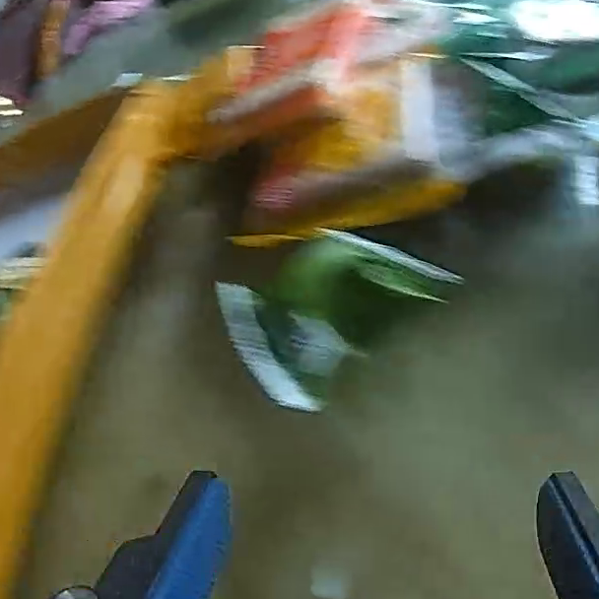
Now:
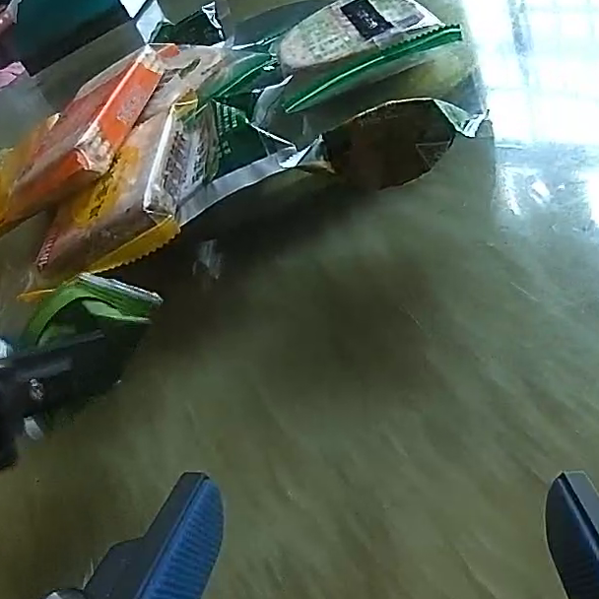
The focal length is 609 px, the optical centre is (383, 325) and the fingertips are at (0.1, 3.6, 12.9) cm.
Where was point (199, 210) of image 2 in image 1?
[481, 173]
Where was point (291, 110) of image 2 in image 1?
[552, 82]
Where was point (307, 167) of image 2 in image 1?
out of view
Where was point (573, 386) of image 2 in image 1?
out of view
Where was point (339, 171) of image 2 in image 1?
out of view
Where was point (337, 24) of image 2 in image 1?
[573, 2]
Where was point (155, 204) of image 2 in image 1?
[431, 158]
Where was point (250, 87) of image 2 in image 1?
[493, 50]
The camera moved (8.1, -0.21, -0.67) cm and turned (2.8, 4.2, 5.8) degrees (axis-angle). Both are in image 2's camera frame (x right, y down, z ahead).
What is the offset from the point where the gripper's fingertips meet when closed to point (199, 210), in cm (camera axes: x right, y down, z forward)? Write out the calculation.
Same point in image 1: (481, 173)
Lens distortion: small
Corrected for the turn = (481, 173) rotated by (-2.8, -4.2, -5.8) degrees = (421, 199)
Shift in x = 421 − 199 = 222 px
Pixels from centre = 421 − 383 = 38 px
Depth = (focal length × move right − pixels from centre × move ahead) / shift = (609 × 8.1 − 38 × (-0.67)) / 222 = (4932.9 − (-25.46)) / 222 = 4958.36 / 222 = 22.3 cm
Right of the camera ≈ -7.1 cm
Down from the camera ≈ -4.4 cm
Offset = (right, down, depth) − fingertips = (-7.1, -4.4, 22.3) − (0.1, 3.6, 12.9) = (-7.2, -8.0, 9.4) cm
Would the fingertips close on that exact spot? no
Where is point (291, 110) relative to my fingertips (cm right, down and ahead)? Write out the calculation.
Same point in image 1: (552, 82)
Lens distortion: too large to triangulate
Estimated depth ≈ 24.6 cm
Right of the camera ≈ -3.9 cm
Down from the camera ≈ -9.1 cm
Offset = (right, down, depth) − fingertips = (-3.9, -9.1, 24.6) − (0.1, 3.6, 12.9) = (-4.0, -12.7, 11.7) cm
Would the fingertips close on that exact spot? no
